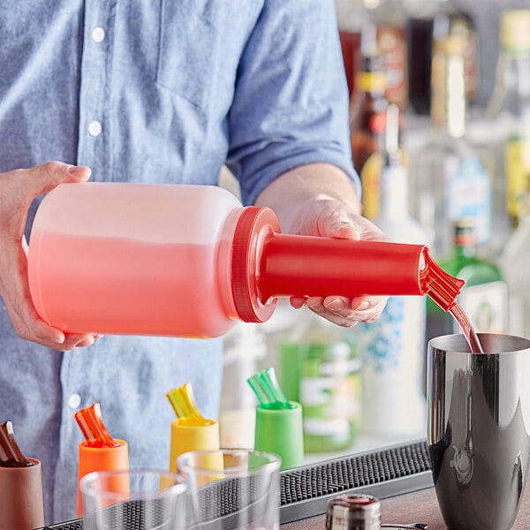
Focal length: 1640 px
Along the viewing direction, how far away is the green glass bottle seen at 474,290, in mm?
I'd say 2181 mm.

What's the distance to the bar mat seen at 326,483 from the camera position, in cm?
125.8 cm, roughly.

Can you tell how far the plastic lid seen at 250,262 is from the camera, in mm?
1124 mm, roughly.

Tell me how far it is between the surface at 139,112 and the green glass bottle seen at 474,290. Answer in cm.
That's roughly 80.3 cm.

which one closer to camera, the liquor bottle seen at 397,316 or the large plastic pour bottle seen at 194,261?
The large plastic pour bottle is closer to the camera.

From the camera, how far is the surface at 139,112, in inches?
Close to 59.2 in.

